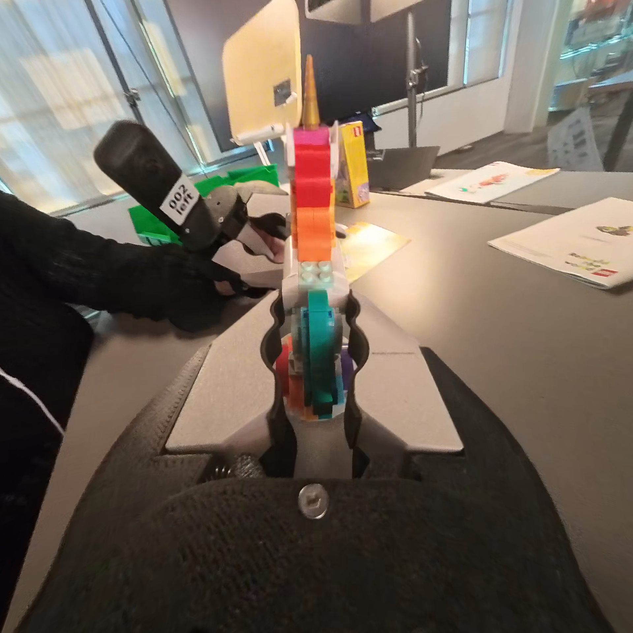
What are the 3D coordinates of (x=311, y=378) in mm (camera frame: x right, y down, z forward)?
(-2, 26, 113)

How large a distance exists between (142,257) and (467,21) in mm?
5174

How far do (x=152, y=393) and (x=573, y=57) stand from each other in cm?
634.0

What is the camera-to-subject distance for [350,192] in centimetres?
52.8

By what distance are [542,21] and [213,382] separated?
588.3cm

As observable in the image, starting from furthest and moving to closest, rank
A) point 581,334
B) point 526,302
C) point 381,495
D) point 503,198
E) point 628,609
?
point 503,198, point 526,302, point 581,334, point 628,609, point 381,495

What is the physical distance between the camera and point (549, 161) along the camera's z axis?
1.896 metres

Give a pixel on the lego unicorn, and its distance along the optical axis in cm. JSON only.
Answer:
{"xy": [313, 219], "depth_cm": 12.3}

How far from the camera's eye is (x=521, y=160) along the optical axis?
9.977 feet

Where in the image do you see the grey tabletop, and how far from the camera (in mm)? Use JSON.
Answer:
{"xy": [479, 325], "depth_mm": 222}

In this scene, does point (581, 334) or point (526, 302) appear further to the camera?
point (526, 302)

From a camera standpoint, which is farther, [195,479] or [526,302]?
[526,302]

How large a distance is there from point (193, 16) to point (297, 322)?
1833 millimetres

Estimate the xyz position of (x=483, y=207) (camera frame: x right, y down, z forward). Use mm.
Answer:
(255, -166, 406)

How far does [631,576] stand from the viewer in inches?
4.07

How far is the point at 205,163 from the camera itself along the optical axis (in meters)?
2.675

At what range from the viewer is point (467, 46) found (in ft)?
11.422

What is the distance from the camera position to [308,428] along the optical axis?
0.610ft

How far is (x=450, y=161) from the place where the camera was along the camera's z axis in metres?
3.738
